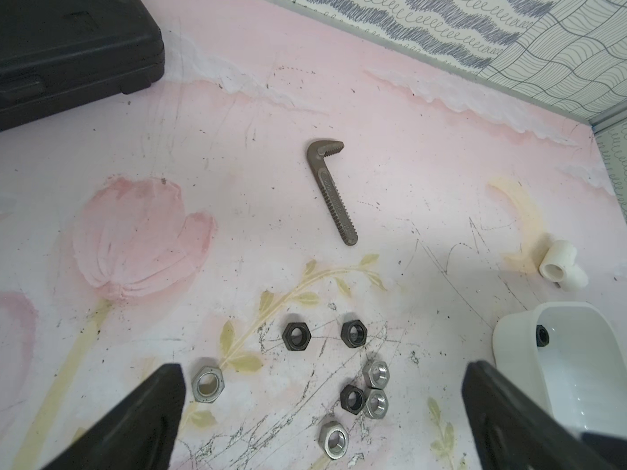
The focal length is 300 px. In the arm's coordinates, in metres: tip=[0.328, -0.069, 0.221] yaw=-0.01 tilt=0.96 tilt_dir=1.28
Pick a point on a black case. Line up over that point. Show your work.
Black case: at (19, 42)
Where the gripper would land: (239, 366)
Offset right in the picture: about -0.210 m
Offset up in the picture: about 0.226 m
Picture right, in the arm's axes = (cos(yaw), sin(yaw)) = (cos(-0.01), sin(-0.01)) = (1.000, -0.010)
Picture up, in the arm's axes = (-sin(yaw), cos(yaw)) = (0.010, 1.000)
Move = offset right * picture right + offset up * picture up = -0.210 * (1.000, -0.010) + 0.226 * (0.010, 1.000) = (-0.208, 0.228) m
New position = tip + move = (0.328, -0.069) + (-0.208, 0.228) = (0.120, 0.159) m
Length of the move = sqrt((-0.208)^2 + 0.228^2) = 0.309 m
Lined up to begin with (within 0.02 m)? 0.309 >= 0.02, so no
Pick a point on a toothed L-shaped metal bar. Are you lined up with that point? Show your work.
Toothed L-shaped metal bar: at (330, 191)
Where the gripper would land: (239, 366)
Offset right in the picture: about 0.090 m
Offset up in the picture: about 0.188 m
Picture right, in the arm's axes = (cos(yaw), sin(yaw)) = (cos(-0.01), sin(-0.01)) = (1.000, -0.010)
Picture up, in the arm's axes = (-sin(yaw), cos(yaw)) = (0.010, 1.000)
Move = offset right * picture right + offset up * picture up = 0.090 * (1.000, -0.010) + 0.188 * (0.010, 1.000) = (0.092, 0.187) m
New position = tip + move = (0.328, -0.069) + (0.092, 0.187) = (0.420, 0.118) m
Length of the move = sqrt(0.092^2 + 0.187^2) = 0.208 m
Lined up (within 0.02 m)? 0.208 >= 0.02, so no
